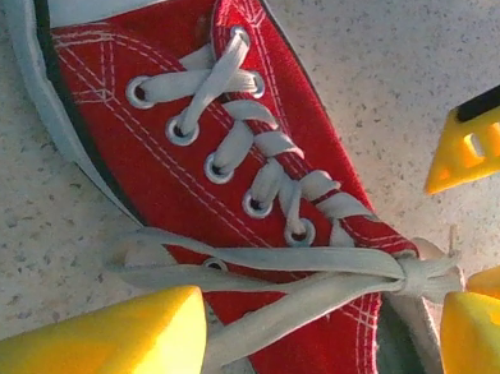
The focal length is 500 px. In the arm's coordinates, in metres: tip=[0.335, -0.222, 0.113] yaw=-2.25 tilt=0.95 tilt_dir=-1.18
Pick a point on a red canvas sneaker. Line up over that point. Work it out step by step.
Red canvas sneaker: pixel (164, 73)
Going straight down, the gripper lands at: (229, 313)
Offset right in the picture: about -0.020 m
Offset up in the picture: about 0.068 m
Picture right, in the arm's axes = (cos(yaw), sin(yaw)) = (cos(-2.25), sin(-2.25)) = (-0.628, -0.778)
Picture up, in the arm's axes = (-sin(yaw), cos(yaw)) = (0.778, -0.628)
Move = offset right * picture right + offset up * picture up = -0.020 * (-0.628, -0.778) + 0.068 * (0.778, -0.628) = (0.065, -0.027) m
New position = tip + move = (0.335, -0.222) + (0.065, -0.027) = (0.400, -0.249) m
Distance to move = sqrt(0.065^2 + (-0.027)^2) = 0.070 m
Lined up already (within 0.02 m)? 0.070 >= 0.02, so no
